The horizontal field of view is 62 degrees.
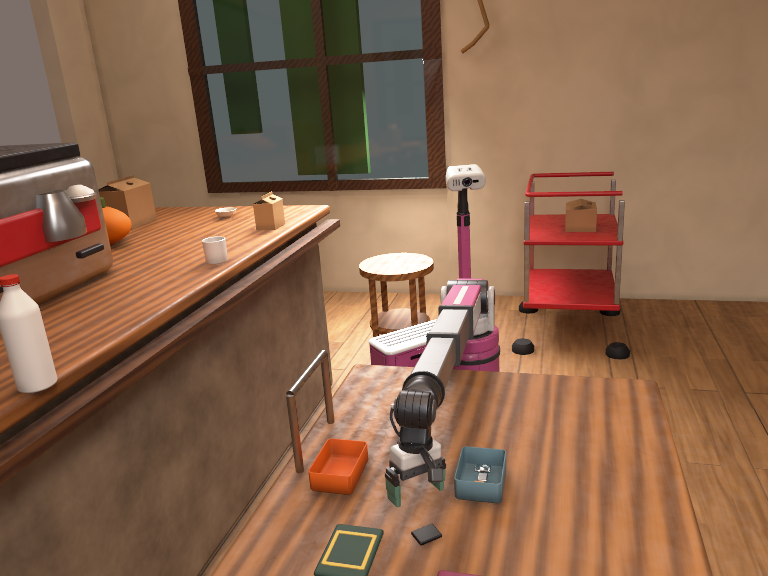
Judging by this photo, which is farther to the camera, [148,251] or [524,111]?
[524,111]

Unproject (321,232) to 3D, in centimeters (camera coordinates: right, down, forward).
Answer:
(-31.4, -27.9, 322.5)

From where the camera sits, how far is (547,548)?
1.21m

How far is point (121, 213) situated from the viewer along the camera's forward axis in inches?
112.83

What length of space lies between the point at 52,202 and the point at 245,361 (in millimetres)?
960

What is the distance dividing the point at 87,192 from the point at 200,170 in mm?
3160

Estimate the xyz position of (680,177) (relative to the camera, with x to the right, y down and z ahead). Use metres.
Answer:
(2.029, -0.756, 4.387)

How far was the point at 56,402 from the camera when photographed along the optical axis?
166.3 cm

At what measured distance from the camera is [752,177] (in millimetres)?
4274

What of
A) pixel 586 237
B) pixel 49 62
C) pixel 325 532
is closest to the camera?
pixel 325 532

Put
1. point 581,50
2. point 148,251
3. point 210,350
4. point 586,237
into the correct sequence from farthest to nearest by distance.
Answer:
1. point 581,50
2. point 586,237
3. point 148,251
4. point 210,350

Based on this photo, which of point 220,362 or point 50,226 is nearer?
point 50,226

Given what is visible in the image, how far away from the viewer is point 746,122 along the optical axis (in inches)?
164.46

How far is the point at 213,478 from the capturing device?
2.44 meters

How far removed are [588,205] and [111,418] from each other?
9.787ft

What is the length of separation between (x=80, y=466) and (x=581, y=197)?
379.8cm

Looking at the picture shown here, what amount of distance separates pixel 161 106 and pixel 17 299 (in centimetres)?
412.5

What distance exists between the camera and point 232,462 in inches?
101.53

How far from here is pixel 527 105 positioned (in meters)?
4.49

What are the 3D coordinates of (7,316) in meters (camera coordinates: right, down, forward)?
(-0.860, 0.065, 1.464)

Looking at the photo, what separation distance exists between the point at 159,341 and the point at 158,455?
395mm

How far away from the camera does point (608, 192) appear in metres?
3.59

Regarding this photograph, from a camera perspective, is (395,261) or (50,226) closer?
(50,226)
